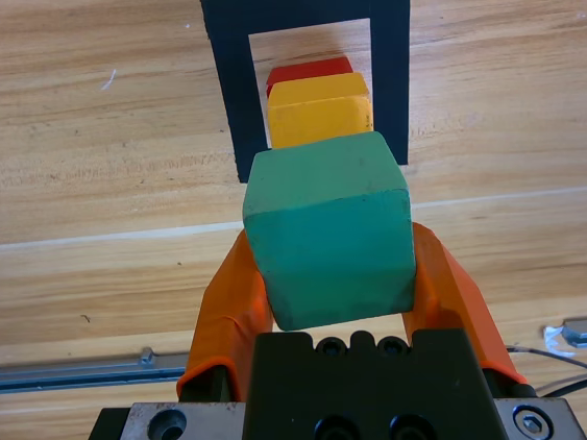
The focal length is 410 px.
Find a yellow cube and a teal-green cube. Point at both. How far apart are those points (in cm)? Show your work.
Yellow cube: at (311, 111), depth ≈ 15.1 cm
Teal-green cube: at (326, 213), depth ≈ 10.5 cm
Difference in the image plane ≈ 3.8 cm
Depth difference = 15.1 - 10.5 = 4.6 cm
Distance = √(difference in the image plane² + depth difference²) = √(3.8² + 4.6²) = 6.0 cm
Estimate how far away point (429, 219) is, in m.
0.264
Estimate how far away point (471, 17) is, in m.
0.205
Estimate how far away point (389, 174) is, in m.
0.107
